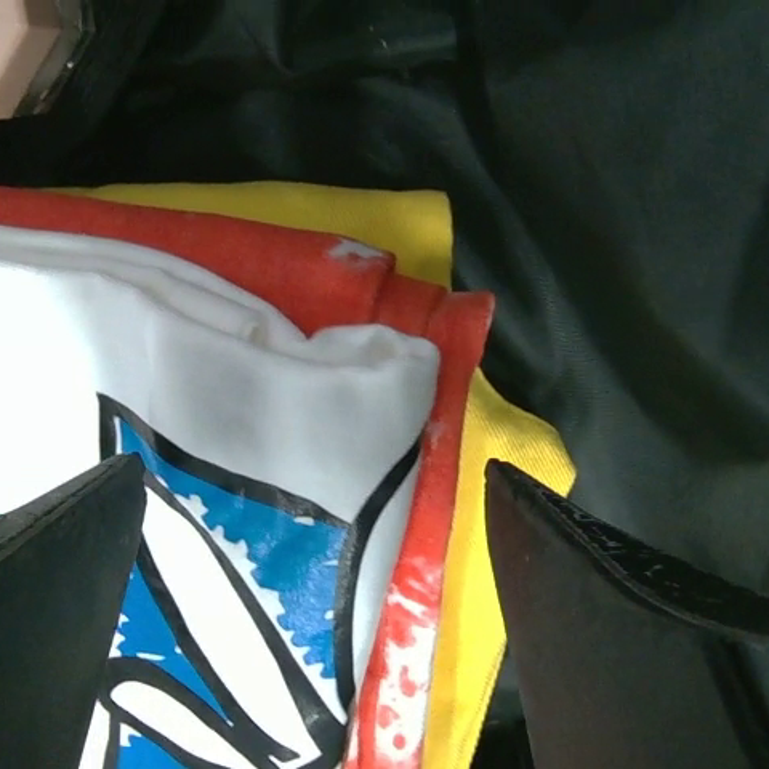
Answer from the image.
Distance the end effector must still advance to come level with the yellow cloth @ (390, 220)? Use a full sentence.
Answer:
Along where the gripper points, the separation between its tips and the yellow cloth @ (390, 220) is 6.6 cm.
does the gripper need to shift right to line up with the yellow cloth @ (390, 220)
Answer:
Yes.
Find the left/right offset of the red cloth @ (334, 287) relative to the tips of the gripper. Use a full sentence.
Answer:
For the fingers to line up with the red cloth @ (334, 287), the hand should shift 0.5 cm to the right.
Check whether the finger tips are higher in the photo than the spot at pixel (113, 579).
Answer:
Yes.
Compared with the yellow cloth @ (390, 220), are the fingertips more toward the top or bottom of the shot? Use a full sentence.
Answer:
The fingertips are nearer the bottom of the shot than the yellow cloth @ (390, 220).
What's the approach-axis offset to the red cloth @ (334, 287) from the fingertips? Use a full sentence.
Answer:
Ignoring sideways offset, the red cloth @ (334, 287) is ahead of the fingertips along the gripper's pointing direction by 3.4 cm.
